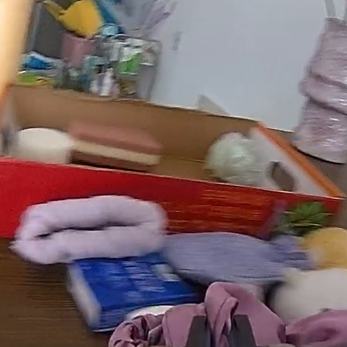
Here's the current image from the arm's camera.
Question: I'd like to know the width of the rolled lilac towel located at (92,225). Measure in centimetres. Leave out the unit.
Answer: 4.2

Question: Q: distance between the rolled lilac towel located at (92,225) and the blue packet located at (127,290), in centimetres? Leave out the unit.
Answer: 5.4

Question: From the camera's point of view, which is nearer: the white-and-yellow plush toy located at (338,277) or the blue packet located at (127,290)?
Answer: blue packet

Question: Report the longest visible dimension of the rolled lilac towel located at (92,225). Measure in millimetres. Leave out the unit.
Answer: 111

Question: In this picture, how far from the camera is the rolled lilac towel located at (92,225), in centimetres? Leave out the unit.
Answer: 33.3

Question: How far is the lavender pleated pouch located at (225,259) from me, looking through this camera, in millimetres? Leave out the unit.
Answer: 358

